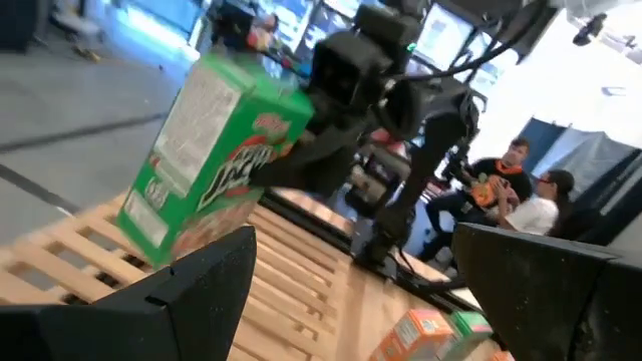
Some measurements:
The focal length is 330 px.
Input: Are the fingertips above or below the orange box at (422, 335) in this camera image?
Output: In the camera image, the fingertips are above the orange box at (422, 335).
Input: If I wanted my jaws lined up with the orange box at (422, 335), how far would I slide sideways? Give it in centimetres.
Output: Looks like 13 centimetres right.
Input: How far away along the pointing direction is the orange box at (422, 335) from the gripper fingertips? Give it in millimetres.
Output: Approx. 262 millimetres.
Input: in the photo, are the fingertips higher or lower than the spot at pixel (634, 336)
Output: The fingertips are higher in the photo.
